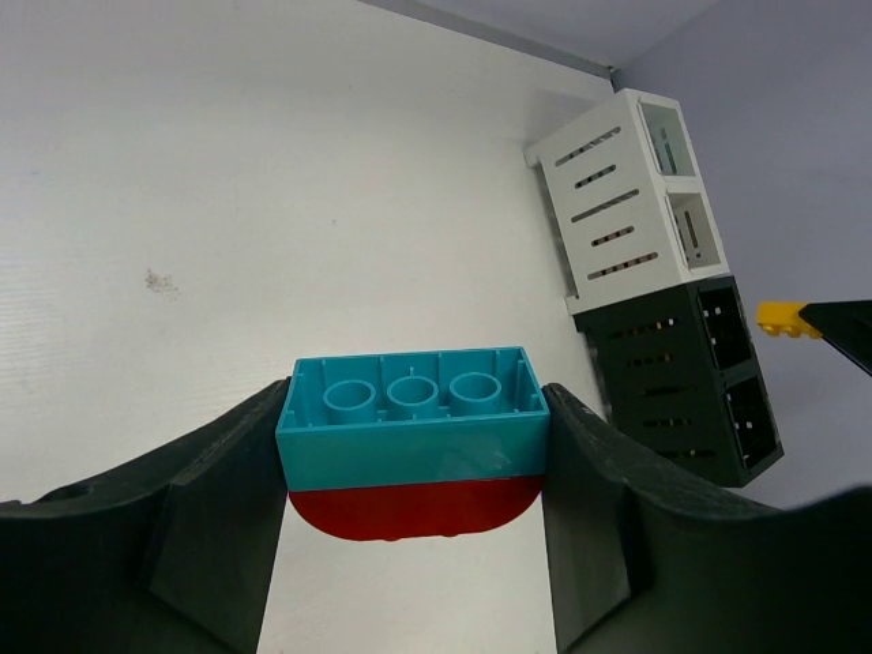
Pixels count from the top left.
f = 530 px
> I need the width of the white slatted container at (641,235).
144 mm
